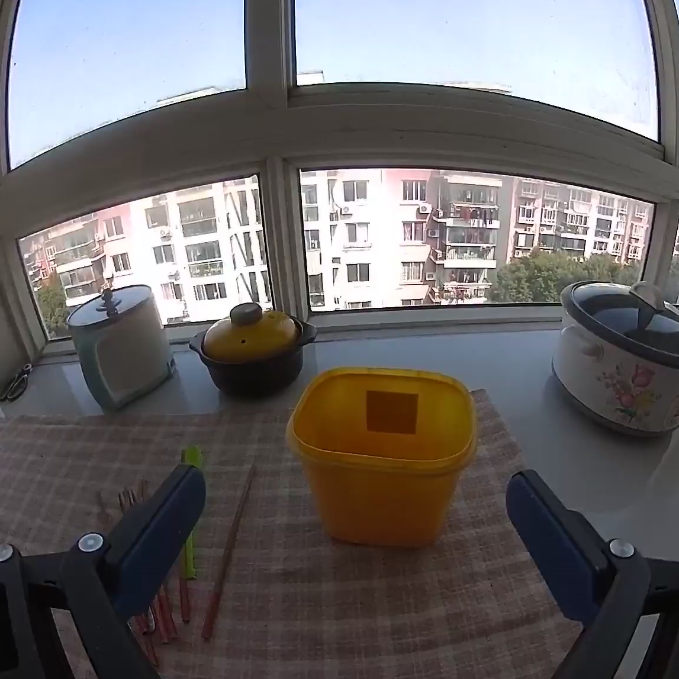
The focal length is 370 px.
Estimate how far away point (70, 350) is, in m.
0.672
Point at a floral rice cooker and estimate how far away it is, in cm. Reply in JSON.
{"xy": [633, 362], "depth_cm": 35.2}
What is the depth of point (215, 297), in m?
0.689
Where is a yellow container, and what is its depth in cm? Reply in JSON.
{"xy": [383, 442], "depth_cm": 37.0}
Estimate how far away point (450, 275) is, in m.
0.699
